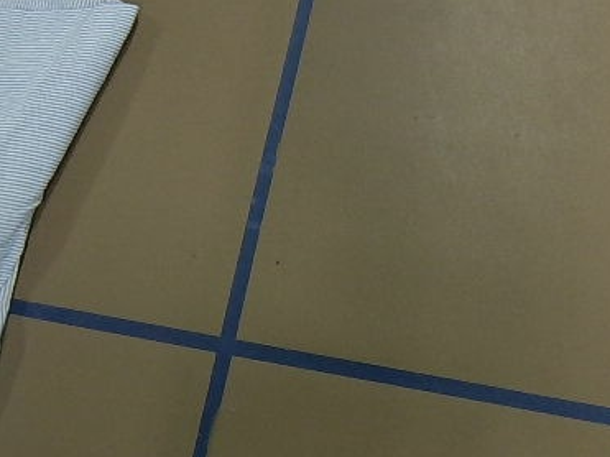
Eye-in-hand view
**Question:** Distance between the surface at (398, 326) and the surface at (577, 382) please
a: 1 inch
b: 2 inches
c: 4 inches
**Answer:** c

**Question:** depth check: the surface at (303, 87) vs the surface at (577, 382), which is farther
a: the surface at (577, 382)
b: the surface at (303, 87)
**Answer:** b

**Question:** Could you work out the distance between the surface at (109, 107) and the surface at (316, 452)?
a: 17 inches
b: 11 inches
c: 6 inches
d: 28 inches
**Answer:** b

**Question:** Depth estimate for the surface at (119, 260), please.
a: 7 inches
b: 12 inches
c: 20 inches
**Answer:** c

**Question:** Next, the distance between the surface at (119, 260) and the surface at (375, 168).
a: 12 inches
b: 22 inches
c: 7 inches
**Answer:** c

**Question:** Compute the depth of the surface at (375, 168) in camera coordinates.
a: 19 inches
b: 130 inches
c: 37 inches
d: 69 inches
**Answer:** a

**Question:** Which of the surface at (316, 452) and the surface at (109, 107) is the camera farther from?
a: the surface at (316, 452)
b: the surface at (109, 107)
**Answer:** b

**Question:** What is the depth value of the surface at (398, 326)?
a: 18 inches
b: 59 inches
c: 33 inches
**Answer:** a

